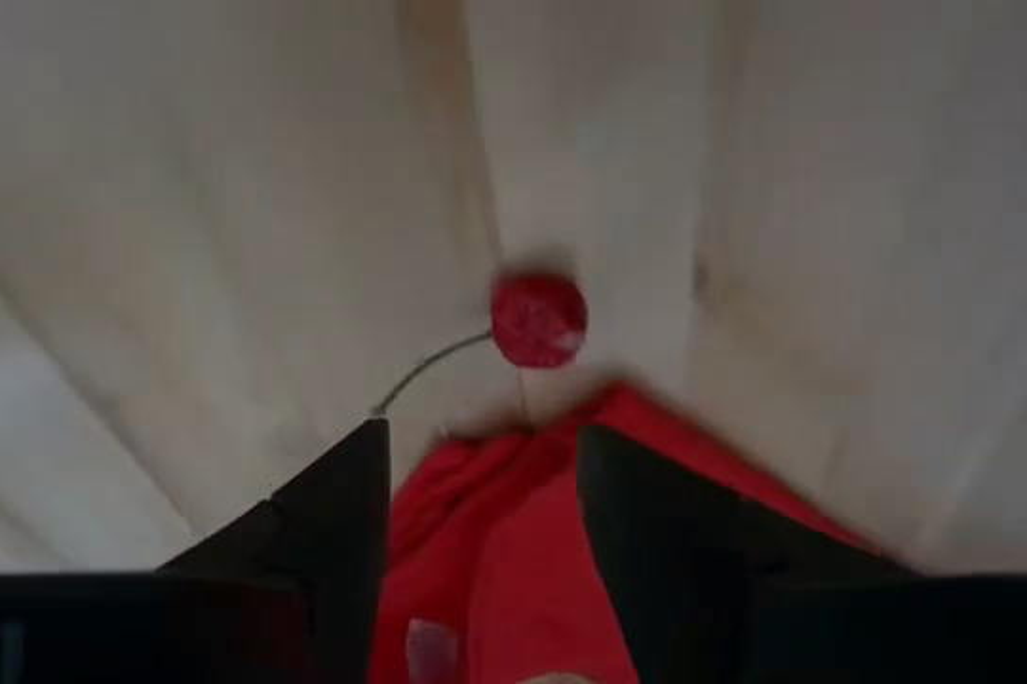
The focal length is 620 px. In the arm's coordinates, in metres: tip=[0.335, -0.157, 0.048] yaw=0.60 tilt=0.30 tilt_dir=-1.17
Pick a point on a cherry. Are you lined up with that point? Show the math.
Cherry: at (541, 318)
Going straight down, the gripper lands at: (482, 290)
Offset right in the image: about 0.014 m
Offset up in the image: about -0.001 m
Image right, in the arm's axes = (cos(yaw), sin(yaw)) = (cos(0.60), sin(0.60)) = (0.825, 0.565)
Image up, in the arm's axes = (-sin(yaw), cos(yaw)) = (-0.565, 0.825)
Move = offset right * image right + offset up * image up = 0.014 * (0.825, 0.565) + (-0.001) * (-0.565, 0.825) = (0.012, 0.007) m
Target = tip + move = (0.335, -0.157) + (0.012, 0.007) = (0.347, -0.150) m
Length of the move = sqrt(0.012^2 + 0.007^2) = 0.014 m
Lined up (within 0.02 m)? 0.014 < 0.02, so yes
